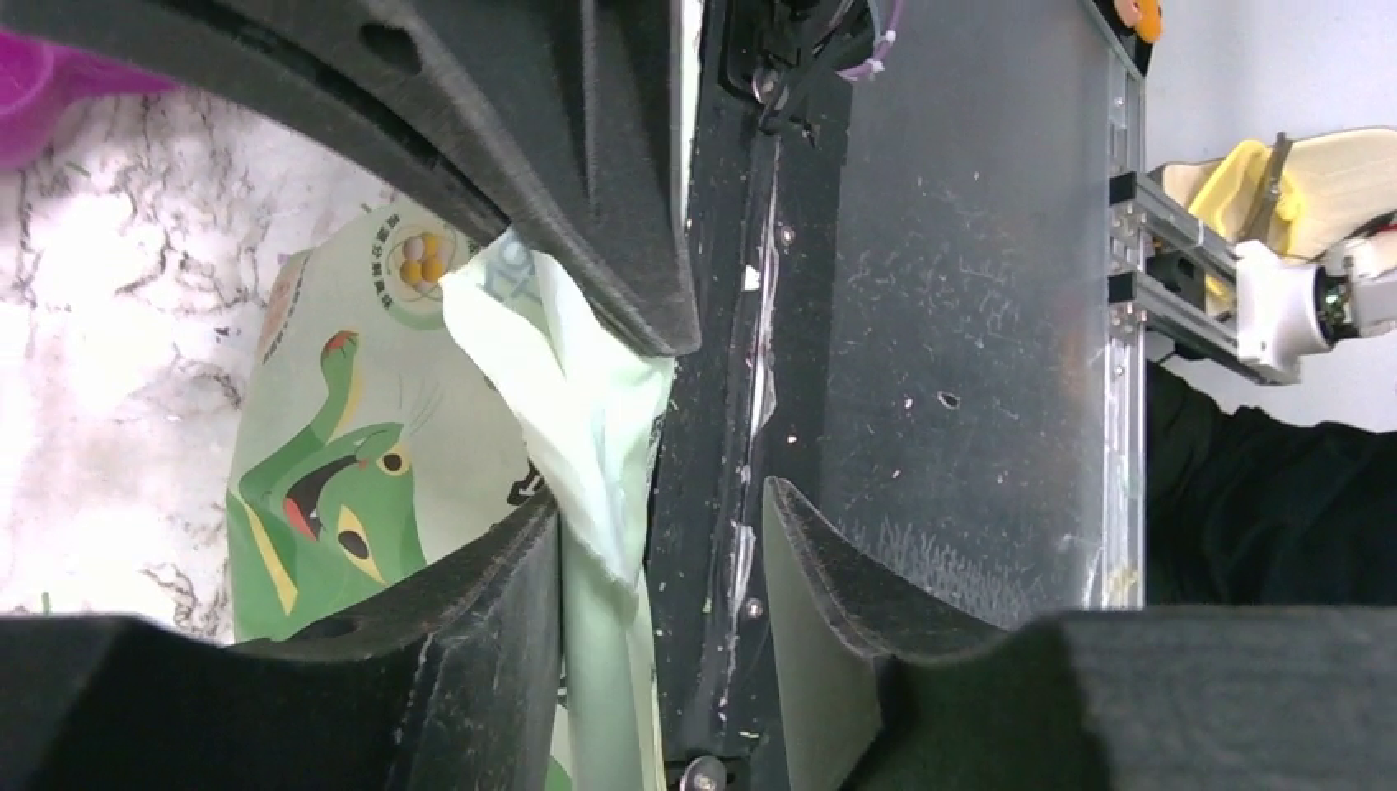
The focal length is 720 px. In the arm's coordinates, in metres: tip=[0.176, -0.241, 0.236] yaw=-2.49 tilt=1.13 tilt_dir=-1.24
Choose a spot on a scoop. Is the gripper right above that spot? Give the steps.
Scoop: pixel (55, 74)
Going straight down, the gripper lands at: (425, 509)
Gap right in the image: about -0.137 m
Gap up in the image: about 0.141 m
Image right, in the arm's axes = (cos(yaw), sin(yaw)) = (cos(-2.49), sin(-2.49)) = (-0.795, -0.606)
Image up, in the arm's axes = (-sin(yaw), cos(yaw)) = (0.606, -0.795)
Move = gap right * image right + gap up * image up = -0.137 * (-0.795, -0.606) + 0.141 * (0.606, -0.795) = (0.194, -0.029) m
Target = tip + move = (0.176, -0.241) + (0.194, -0.029) = (0.370, -0.270) m
Distance to move = sqrt(0.194^2 + (-0.029)^2) = 0.196 m
Lined up (within 0.02 m)? 0.196 >= 0.02, so no
